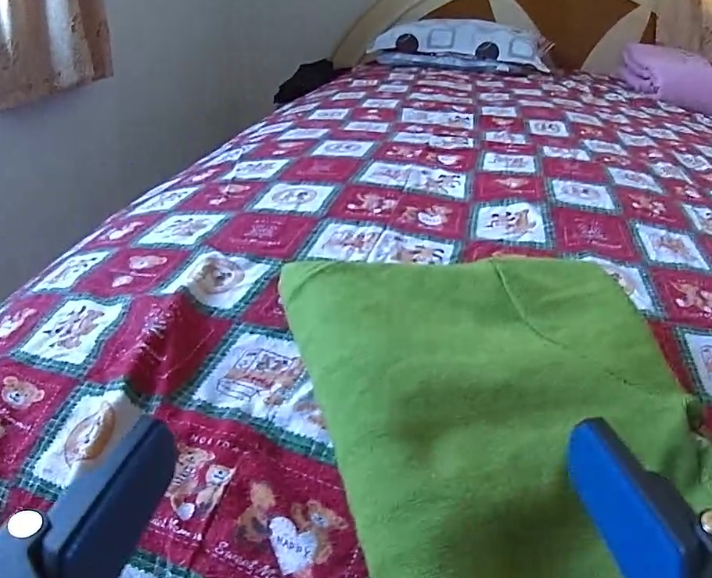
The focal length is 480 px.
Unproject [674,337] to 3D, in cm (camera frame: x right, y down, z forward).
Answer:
(23.1, 3.6, 29.3)

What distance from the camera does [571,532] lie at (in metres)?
0.153

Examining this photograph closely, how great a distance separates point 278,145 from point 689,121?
0.983 meters

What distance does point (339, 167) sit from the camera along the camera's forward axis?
22.91 inches

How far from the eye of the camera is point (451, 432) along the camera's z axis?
18.9 cm

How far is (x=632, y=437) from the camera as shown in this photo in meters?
0.180

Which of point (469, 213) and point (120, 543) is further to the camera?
point (469, 213)

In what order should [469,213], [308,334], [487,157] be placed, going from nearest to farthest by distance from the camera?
[308,334] → [469,213] → [487,157]

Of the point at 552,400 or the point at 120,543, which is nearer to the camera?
the point at 120,543

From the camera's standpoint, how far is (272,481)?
218 millimetres

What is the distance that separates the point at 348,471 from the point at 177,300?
193mm

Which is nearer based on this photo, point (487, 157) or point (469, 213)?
point (469, 213)

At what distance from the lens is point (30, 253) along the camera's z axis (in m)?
1.137

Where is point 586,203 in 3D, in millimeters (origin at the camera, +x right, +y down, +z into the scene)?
(249, -92, 473)

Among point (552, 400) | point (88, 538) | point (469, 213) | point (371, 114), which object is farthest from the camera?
point (371, 114)

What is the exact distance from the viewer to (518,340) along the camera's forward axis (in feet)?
0.787

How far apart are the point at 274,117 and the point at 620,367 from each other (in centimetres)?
86.2

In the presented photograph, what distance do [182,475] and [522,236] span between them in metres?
0.350

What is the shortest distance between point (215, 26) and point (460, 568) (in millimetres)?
1932

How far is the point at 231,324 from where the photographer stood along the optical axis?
0.326m

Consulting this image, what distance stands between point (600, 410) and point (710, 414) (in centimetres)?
11.3

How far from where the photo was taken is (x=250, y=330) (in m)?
0.321

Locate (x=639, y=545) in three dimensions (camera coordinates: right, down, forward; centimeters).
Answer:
(5.5, 5.0, 7.2)
